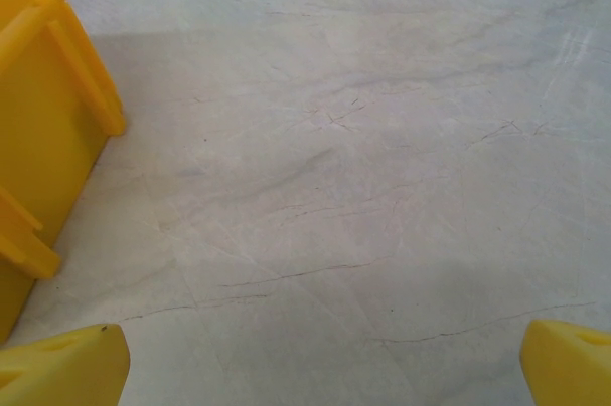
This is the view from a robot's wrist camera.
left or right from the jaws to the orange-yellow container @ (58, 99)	left
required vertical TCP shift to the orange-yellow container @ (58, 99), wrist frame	3 cm up
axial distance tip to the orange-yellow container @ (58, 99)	12 cm
